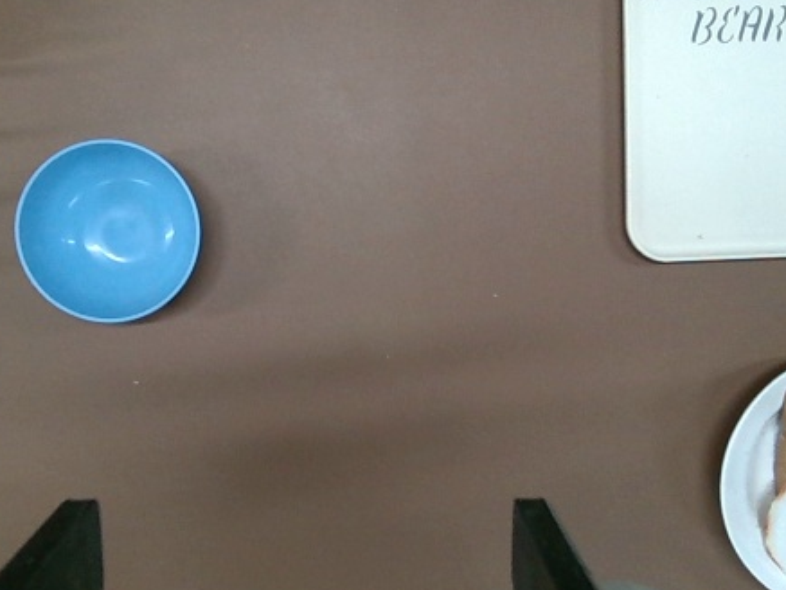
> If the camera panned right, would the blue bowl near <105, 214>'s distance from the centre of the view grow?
yes
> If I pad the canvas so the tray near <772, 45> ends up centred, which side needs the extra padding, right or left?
right
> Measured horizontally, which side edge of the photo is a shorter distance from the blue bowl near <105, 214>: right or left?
left
